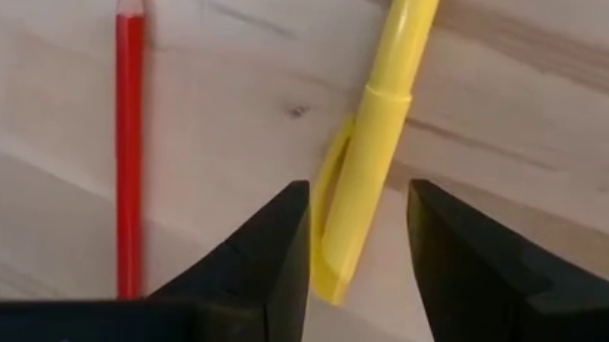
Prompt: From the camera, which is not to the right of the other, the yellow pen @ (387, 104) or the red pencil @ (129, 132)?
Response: the red pencil

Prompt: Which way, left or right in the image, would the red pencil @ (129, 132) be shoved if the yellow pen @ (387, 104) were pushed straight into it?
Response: left

